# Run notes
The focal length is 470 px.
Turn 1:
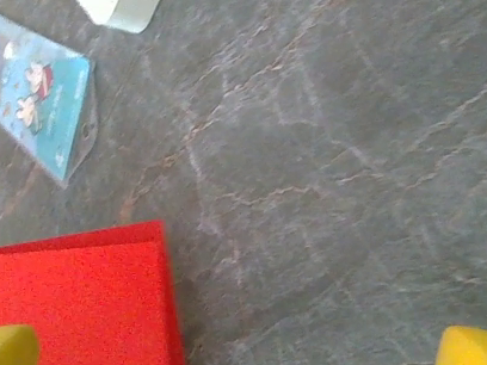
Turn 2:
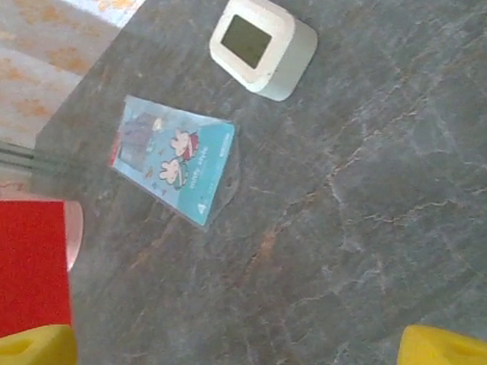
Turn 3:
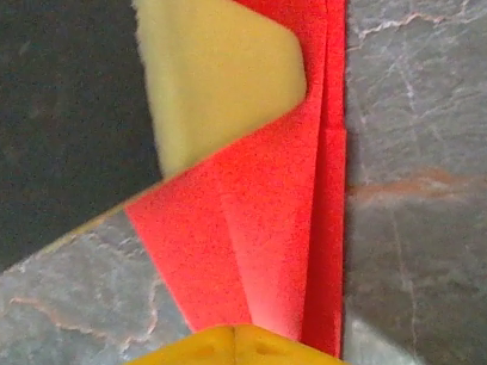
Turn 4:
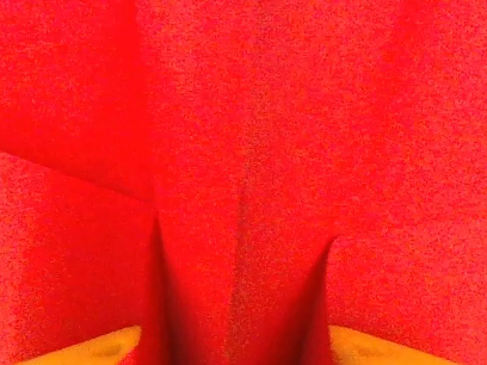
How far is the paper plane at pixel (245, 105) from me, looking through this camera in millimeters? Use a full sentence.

The estimated depth of the paper plane at pixel (245, 105) from the camera is 74 millimetres.

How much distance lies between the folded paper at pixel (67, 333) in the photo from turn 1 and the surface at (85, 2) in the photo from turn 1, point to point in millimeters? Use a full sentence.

The vector from the folded paper at pixel (67, 333) in the photo from turn 1 to the surface at (85, 2) in the photo from turn 1 has a length of 165 millimetres.

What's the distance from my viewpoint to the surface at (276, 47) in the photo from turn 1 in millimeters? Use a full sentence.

Seen from the camera, the surface at (276, 47) in the photo from turn 1 lies at a depth of 187 millimetres.

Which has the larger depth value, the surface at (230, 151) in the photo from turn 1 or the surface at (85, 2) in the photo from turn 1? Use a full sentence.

Comparing the surface at (230, 151) in the photo from turn 1 with the surface at (85, 2) in the photo from turn 1, the object at greater depth is the surface at (85, 2) in the photo from turn 1.

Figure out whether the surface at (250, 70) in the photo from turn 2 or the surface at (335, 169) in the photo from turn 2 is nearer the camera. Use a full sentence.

Between the surface at (335, 169) in the photo from turn 2 and the surface at (250, 70) in the photo from turn 2, the lens is nearest to the surface at (335, 169) in the photo from turn 2.

